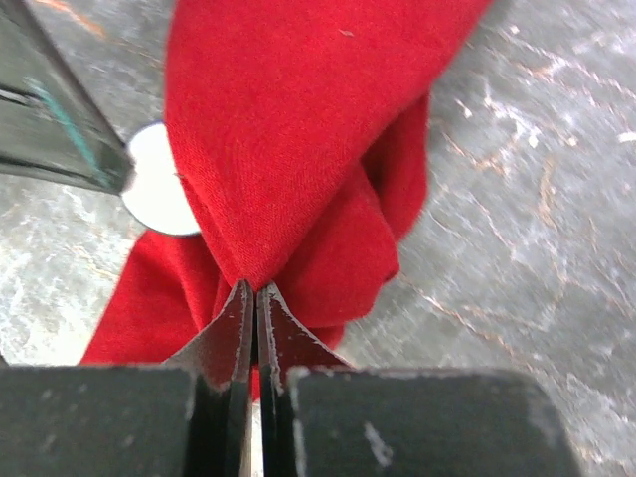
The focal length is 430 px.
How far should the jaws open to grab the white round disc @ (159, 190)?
Approx. 21 millimetres
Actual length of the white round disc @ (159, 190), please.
Approx. 36 millimetres
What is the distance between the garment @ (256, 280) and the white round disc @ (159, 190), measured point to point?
Approx. 49 millimetres
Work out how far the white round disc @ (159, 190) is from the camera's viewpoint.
Approx. 150 millimetres
